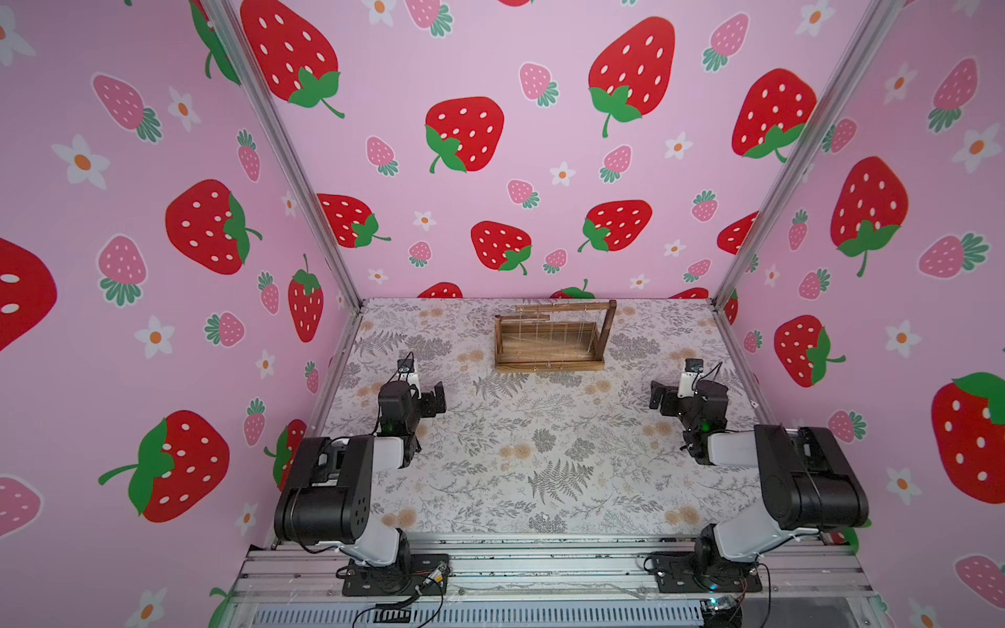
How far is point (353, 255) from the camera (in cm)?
112.8
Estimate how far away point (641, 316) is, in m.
1.200
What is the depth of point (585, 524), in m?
0.818
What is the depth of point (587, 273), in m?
1.195
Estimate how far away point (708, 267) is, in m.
1.183
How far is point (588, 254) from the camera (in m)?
1.142
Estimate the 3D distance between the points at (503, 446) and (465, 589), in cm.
30.1
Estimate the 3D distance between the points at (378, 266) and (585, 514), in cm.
90.3
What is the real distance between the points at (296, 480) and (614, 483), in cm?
65.5
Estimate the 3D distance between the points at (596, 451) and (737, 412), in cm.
39.3
